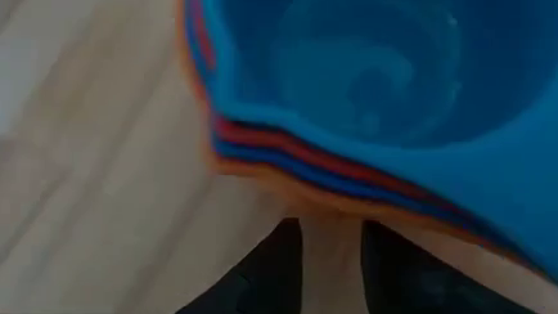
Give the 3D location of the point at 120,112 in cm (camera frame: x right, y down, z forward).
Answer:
(-5.1, -1.4, 13.8)

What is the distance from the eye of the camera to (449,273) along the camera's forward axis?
0.07 m

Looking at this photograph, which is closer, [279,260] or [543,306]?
[279,260]

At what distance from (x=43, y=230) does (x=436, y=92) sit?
126mm

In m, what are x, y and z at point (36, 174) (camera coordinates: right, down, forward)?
(-0.075, 0.006, 0.133)

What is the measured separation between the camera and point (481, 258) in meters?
0.12

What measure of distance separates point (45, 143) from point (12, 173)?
0.52 inches

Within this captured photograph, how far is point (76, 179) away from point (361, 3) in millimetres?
103

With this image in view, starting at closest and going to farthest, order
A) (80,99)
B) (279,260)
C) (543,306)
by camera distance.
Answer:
(279,260)
(543,306)
(80,99)

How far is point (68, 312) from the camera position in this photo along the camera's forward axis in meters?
0.12

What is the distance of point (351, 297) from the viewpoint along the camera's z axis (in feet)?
0.40

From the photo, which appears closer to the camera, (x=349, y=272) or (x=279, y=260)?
(x=279, y=260)

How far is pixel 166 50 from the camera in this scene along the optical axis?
0.469ft

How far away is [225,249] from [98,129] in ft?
0.18

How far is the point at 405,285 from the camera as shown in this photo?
0.07 m

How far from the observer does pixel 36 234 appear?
128 mm

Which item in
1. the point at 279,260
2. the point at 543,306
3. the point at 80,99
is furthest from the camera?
the point at 80,99

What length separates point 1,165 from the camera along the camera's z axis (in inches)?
5.28

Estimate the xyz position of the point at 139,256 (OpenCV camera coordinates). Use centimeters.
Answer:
(-4.2, 3.0, 12.5)

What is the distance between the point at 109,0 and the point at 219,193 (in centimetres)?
7.9

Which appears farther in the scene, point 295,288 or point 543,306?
point 543,306

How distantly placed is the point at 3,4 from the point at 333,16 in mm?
114

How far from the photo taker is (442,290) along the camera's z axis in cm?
6.7
